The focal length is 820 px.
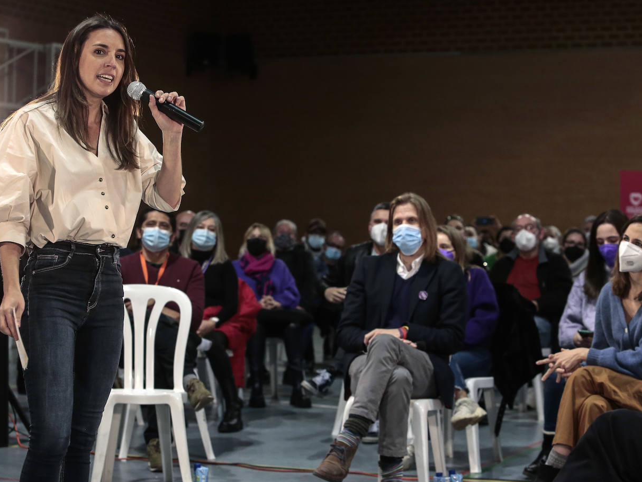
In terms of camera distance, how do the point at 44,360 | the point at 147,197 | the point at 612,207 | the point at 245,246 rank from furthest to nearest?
the point at 612,207 → the point at 245,246 → the point at 147,197 → the point at 44,360

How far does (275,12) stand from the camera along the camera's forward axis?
1182 centimetres

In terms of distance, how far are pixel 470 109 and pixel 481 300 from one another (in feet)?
24.0

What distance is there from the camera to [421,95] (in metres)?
11.3

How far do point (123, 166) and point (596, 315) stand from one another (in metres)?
2.10

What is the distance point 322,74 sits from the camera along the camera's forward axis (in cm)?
1173

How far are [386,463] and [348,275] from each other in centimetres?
227

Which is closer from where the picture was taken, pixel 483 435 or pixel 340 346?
pixel 340 346

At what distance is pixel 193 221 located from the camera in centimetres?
518

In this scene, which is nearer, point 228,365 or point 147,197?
point 147,197

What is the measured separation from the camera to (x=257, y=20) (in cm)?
1189

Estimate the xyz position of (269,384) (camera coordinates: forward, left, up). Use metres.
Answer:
(6.41, 0.40, -1.12)

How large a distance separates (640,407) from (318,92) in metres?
9.26

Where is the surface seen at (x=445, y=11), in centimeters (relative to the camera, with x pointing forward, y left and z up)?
(1112, -168, 310)

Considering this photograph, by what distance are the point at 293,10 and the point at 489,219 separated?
4.25m

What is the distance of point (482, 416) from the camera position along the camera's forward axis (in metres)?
3.57

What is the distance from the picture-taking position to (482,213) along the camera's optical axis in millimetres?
10930

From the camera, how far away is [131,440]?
4438 mm

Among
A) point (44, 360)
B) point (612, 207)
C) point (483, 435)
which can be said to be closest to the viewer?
point (44, 360)

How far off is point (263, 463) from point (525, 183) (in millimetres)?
7754

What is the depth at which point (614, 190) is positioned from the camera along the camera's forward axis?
410 inches

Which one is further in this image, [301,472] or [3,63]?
[3,63]

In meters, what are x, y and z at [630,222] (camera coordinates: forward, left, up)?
(3.29, -1.25, 0.07)
